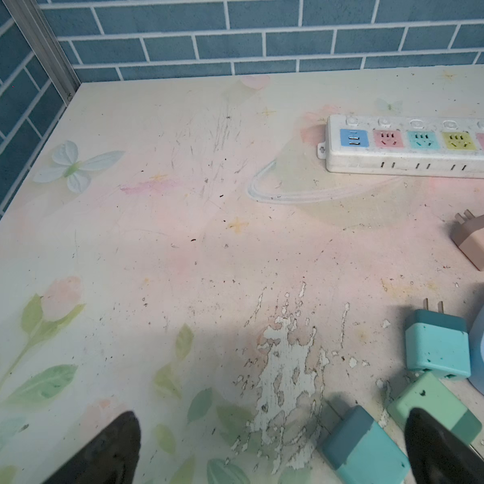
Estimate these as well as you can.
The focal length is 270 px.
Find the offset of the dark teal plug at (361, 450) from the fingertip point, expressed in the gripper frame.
right: 6 centimeters; down: 10 centimeters; forward: 4 centimeters
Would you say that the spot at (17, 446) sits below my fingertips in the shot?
yes
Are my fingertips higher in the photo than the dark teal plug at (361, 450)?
yes
